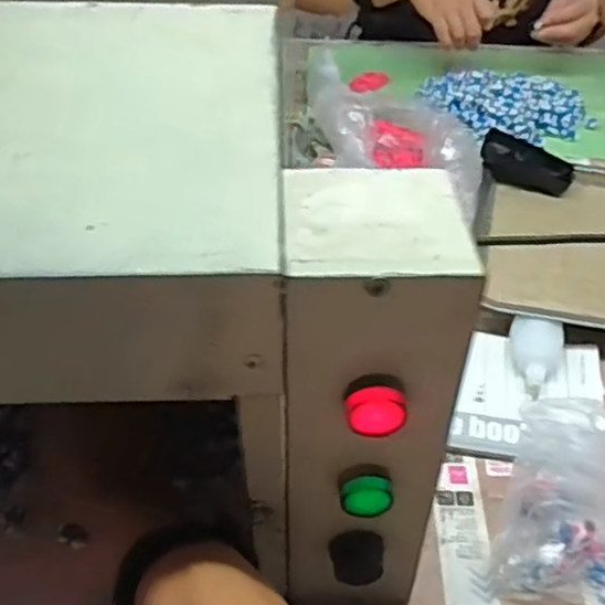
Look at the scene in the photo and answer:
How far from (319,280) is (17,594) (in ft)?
1.095

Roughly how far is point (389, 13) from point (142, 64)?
0.686 meters

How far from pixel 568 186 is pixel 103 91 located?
584 millimetres

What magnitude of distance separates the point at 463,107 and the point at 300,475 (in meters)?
0.679

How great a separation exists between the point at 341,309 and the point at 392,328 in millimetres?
26

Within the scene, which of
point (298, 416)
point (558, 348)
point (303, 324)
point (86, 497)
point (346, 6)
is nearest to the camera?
point (303, 324)

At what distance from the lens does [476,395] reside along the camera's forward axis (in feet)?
1.947

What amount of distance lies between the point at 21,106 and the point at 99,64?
0.063 meters

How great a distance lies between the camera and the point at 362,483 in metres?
0.361

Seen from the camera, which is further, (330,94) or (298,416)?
(330,94)

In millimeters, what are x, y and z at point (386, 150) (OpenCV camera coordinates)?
(102, -180, 880)

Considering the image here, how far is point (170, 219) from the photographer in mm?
313

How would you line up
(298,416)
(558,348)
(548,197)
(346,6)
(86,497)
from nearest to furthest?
(298,416) < (86,497) < (558,348) < (548,197) < (346,6)

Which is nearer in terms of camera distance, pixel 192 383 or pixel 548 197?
pixel 192 383

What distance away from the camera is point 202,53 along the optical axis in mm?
439

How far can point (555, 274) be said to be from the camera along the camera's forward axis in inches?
27.87

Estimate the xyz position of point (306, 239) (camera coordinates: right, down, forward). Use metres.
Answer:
(0.002, -0.026, 0.301)

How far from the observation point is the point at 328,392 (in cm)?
32.7

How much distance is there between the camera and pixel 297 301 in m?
0.290

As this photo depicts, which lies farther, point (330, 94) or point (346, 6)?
point (346, 6)

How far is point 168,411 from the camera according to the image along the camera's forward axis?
1.630 feet

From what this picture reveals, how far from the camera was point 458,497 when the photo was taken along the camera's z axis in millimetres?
530

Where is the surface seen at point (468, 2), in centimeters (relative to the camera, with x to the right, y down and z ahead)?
(21.6, -38.6, 96.8)
